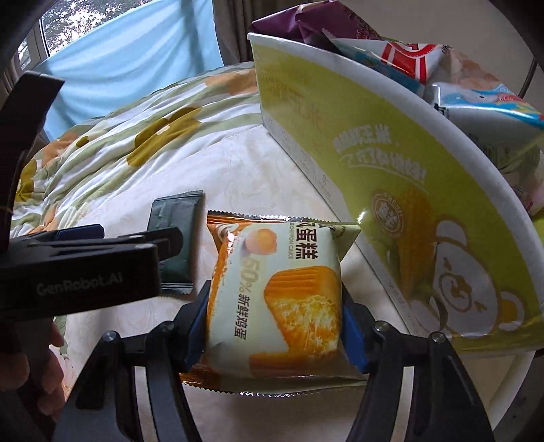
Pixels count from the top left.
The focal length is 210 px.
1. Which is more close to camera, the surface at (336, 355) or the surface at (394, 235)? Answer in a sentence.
Depth-wise, of the surface at (336, 355) and the surface at (394, 235), the nearer is the surface at (336, 355).
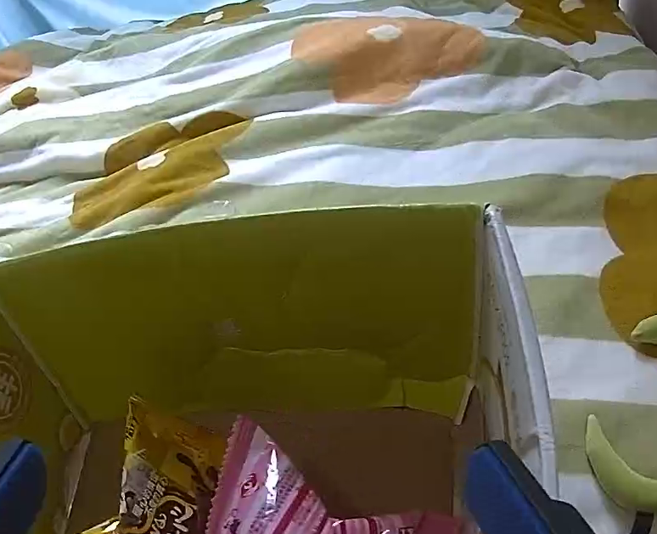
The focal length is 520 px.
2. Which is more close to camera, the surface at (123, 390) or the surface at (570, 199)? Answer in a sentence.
Depth-wise, of the surface at (123, 390) and the surface at (570, 199), the nearer is the surface at (123, 390).
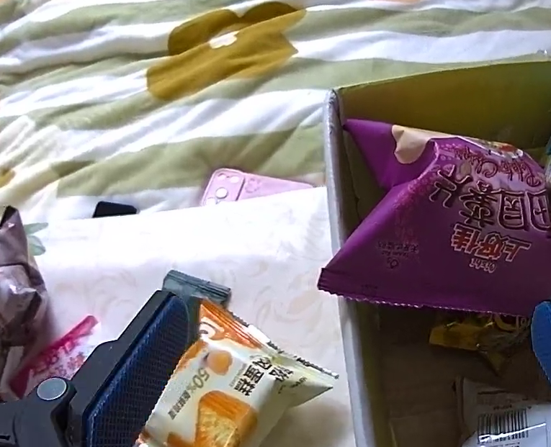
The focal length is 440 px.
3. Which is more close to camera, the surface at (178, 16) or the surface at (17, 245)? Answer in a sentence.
Depth-wise, of the surface at (178, 16) and the surface at (17, 245), the nearer is the surface at (17, 245).
